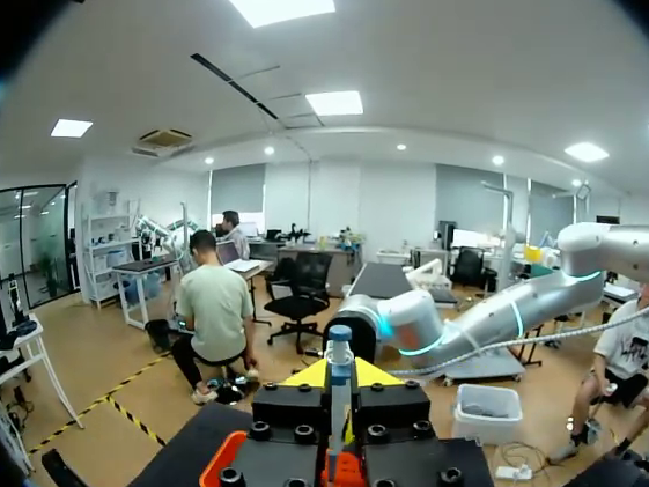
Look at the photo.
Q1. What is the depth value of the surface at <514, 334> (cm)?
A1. 33cm.

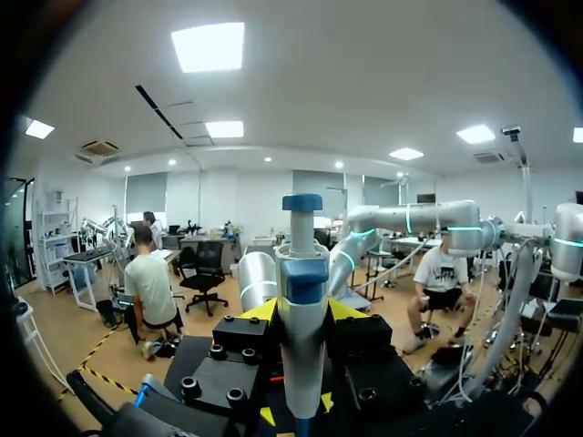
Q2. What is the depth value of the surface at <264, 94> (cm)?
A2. 183cm.

